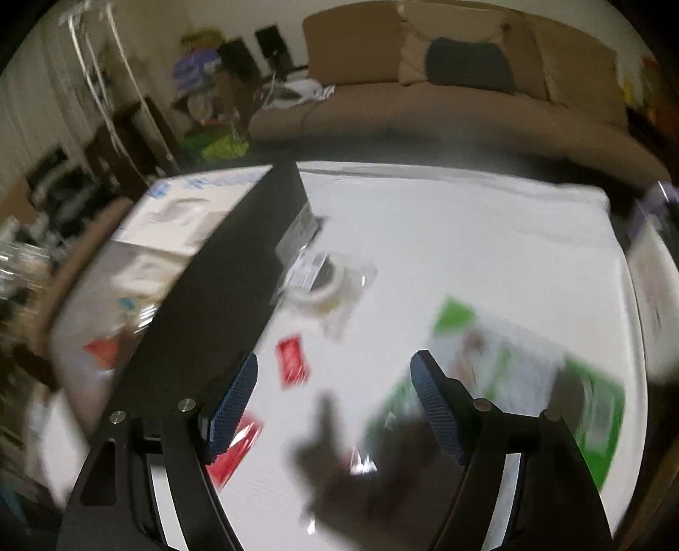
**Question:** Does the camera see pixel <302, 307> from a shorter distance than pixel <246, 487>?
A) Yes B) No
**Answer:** B

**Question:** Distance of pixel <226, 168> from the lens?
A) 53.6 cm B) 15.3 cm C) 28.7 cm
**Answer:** C

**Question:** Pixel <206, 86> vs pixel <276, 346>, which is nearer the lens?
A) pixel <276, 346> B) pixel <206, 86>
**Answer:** A

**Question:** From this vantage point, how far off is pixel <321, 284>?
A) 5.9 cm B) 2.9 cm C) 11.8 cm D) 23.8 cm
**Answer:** D

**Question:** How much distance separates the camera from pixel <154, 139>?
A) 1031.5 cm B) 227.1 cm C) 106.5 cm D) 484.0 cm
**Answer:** C

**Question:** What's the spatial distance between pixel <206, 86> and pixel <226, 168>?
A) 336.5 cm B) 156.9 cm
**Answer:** B

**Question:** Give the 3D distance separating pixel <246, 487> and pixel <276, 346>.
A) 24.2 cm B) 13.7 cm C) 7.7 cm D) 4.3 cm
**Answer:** B

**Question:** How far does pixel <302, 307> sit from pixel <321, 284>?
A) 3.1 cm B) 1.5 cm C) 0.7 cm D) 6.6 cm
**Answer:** A

